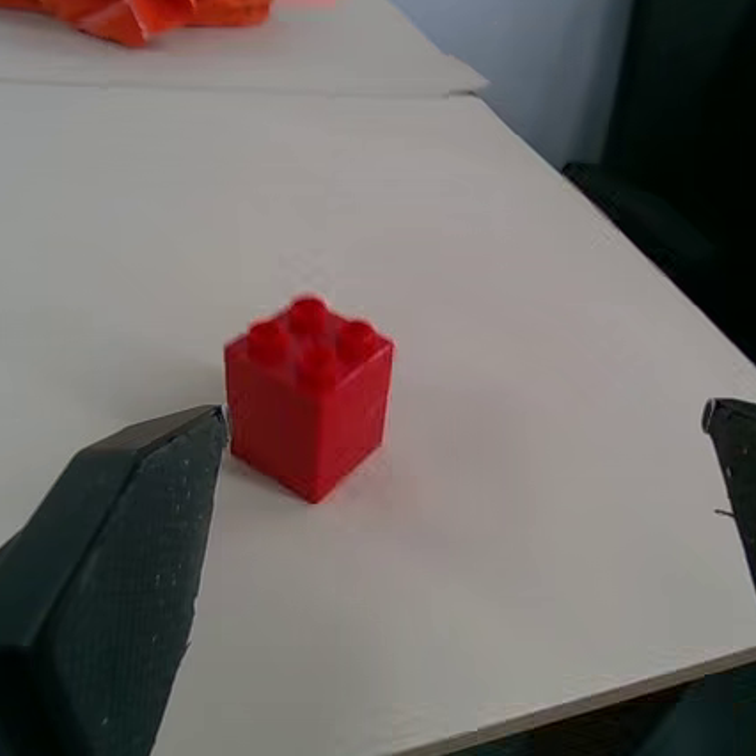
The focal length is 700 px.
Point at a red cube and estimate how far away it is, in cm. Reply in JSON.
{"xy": [309, 396], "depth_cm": 16.6}
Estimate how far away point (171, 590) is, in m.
0.080
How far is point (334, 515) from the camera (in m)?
0.182
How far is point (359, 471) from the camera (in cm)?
19.6
